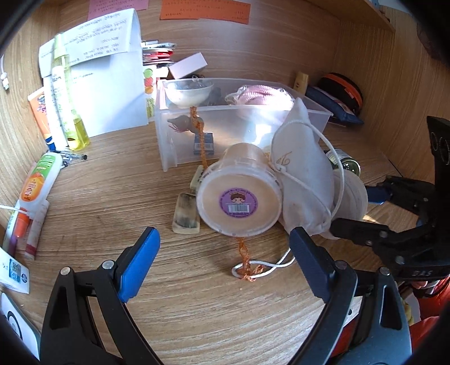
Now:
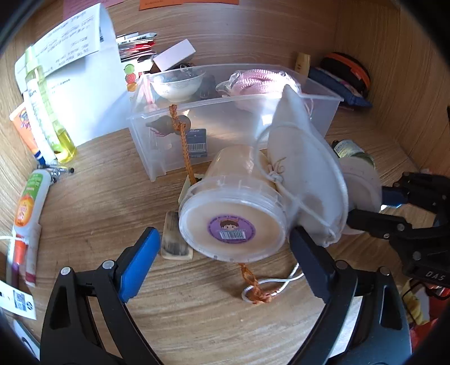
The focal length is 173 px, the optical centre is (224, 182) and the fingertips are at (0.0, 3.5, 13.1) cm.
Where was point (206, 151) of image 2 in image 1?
[213, 150]
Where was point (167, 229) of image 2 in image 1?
[179, 207]
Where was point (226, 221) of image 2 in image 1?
[236, 194]
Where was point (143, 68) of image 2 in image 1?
[160, 74]
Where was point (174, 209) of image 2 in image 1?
[186, 192]
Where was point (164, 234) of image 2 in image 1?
[176, 211]
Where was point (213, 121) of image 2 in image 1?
[220, 126]
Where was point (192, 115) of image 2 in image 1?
[206, 118]
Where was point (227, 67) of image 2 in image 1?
[232, 82]
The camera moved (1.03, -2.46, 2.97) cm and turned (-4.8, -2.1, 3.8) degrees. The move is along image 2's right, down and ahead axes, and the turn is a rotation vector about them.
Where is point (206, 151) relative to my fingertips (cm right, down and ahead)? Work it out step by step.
Match in image 1: (213, 150)
Lens distortion: small
Corrected for the turn = (213, 150) rotated by (4.8, 2.1, -3.8) degrees = (217, 135)
Disparity in y = 135 - 151 = -16 px
Pixels from centre = 135 - 182 = -47 px
Depth = (focal length · move down - pixels from centre · move ahead) / disparity = (173 · (-2.46) - (-47) · 2.97) / (-16) = (-425.58 - (-139.59)) / (-16) = -285.99 / (-16) = 17.9 cm
Right of the camera = (x - centre x) · depth / focal length = (206 - 224) · 17.9 / 173 = -1.9 cm
Down from the camera = (y - centre y) · depth / focal length = (151 - 182) · 17.9 / 173 = -3.2 cm
Offset = (right, down, depth) - fingertips = (-1.9, -3.2, 17.9) - (0.0, 3.5, 13.1) = (-1.9, -6.7, 4.8) cm
Would the fingertips close on that exact spot? no
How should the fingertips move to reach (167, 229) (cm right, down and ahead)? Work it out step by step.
Match in image 1: (179, 207)
Lens distortion: small
Corrected for the turn = (179, 207) rotated by (4.8, 2.1, -3.8) degrees = (187, 195)
Disparity in y = 195 - 229 = -34 px
Pixels from centre = 195 - 182 = 13 px
Depth = (focal length · move down - pixels from centre · move ahead) / disparity = (173 · (-2.46) - 13 · 2.97) / (-34) = (-425.58 - 38.61) / (-34) = -464.19 / (-34) = 13.7 cm
Right of the camera ≈ -4.9 cm
Down from the camera ≈ 4.0 cm
Offset = (right, down, depth) - fingertips = (-4.9, 4.0, 13.7) - (0.0, 3.5, 13.1) = (-4.9, 0.5, 0.6) cm
Would the fingertips close on that exact spot? maybe
